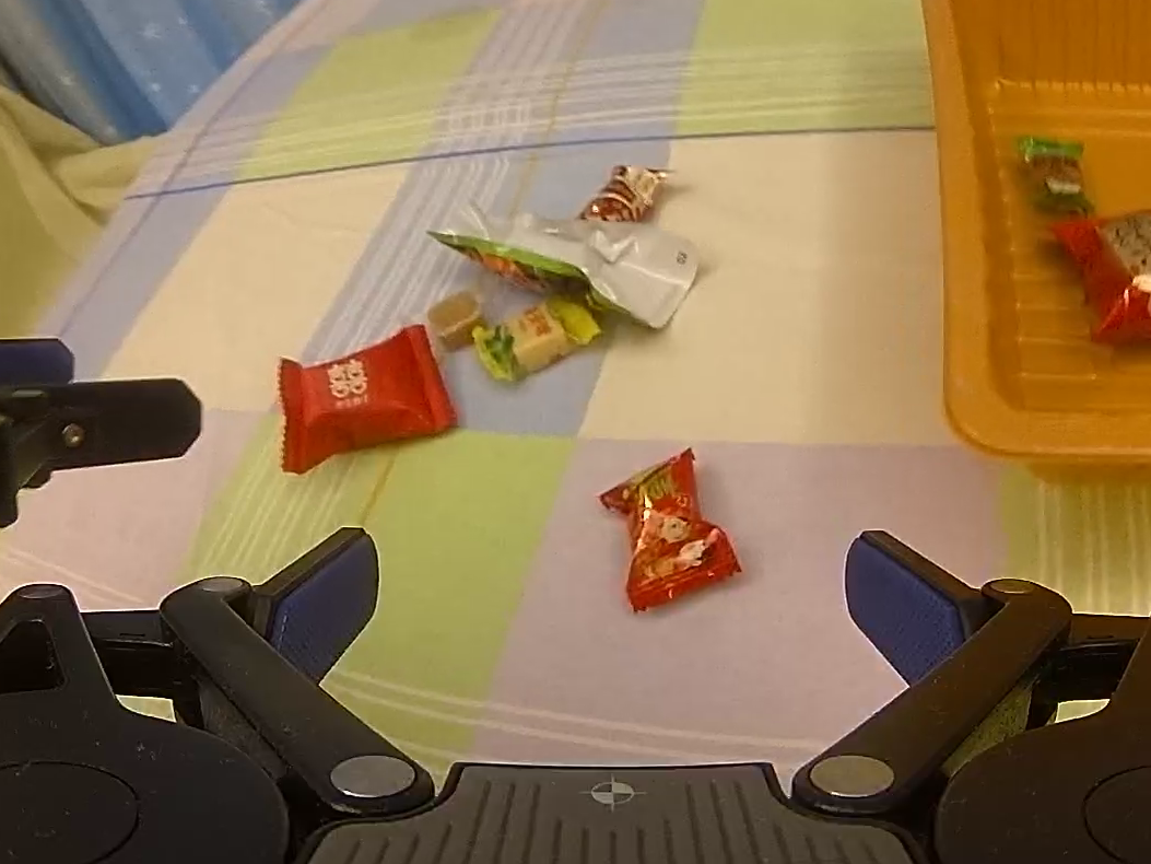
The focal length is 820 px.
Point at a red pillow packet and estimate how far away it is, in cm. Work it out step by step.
Position in the image: (363, 393)
Endpoints: (345, 356), (371, 447)
Size in pixels = sqrt((371 - 345)^2 + (447 - 356)^2) = 95 px
Real size: about 3.6 cm
Distance = focal length * real size / size in pixels = 820 * 3.6 / 95 = 31.1 cm
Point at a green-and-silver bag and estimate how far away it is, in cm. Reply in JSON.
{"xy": [576, 265], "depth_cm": 31.2}
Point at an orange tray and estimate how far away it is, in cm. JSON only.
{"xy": [975, 289], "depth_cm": 20.1}
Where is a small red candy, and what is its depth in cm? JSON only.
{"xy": [671, 529], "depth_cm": 23.4}
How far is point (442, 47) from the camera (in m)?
0.53
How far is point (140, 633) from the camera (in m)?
0.08
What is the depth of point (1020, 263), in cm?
27.9
